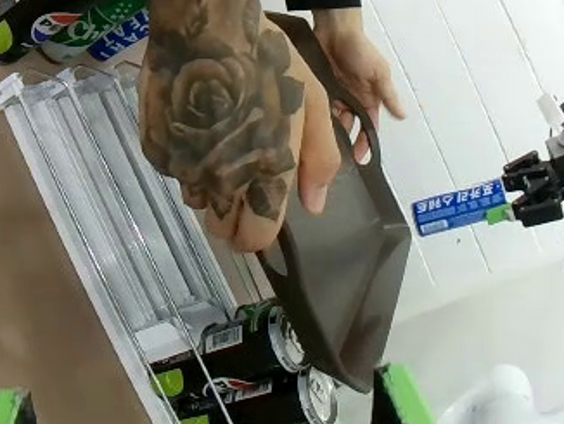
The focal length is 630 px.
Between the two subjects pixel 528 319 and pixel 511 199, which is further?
pixel 528 319

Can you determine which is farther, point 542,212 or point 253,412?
point 542,212

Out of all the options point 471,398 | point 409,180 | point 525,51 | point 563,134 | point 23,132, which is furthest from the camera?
point 409,180

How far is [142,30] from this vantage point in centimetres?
62.1

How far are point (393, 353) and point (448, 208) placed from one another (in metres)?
1.49

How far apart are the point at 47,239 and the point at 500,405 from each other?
2.520 ft

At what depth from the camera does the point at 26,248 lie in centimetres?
46.3

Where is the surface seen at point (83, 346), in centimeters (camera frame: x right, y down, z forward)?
(-15.8, 11.0, 48.1)

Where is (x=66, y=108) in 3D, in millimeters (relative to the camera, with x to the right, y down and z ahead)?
(-201, -98, 559)

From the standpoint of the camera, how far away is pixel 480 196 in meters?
0.82

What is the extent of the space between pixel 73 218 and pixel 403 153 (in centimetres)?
168.7

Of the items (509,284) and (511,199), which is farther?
(509,284)

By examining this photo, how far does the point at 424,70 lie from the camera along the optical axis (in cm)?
199.2

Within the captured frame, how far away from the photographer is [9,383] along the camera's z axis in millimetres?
401

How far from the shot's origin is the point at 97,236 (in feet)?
1.76

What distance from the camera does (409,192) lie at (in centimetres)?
210.6

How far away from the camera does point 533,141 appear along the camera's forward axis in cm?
193.9

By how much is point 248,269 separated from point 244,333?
0.31 m

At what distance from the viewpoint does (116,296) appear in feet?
1.74

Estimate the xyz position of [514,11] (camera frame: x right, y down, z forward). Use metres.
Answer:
(0.761, -0.637, 1.863)

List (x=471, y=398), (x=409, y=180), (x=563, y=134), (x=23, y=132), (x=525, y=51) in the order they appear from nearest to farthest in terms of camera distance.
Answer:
(x=23, y=132), (x=563, y=134), (x=471, y=398), (x=525, y=51), (x=409, y=180)

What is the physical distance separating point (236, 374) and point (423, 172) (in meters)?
1.69

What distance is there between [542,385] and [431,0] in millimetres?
1375
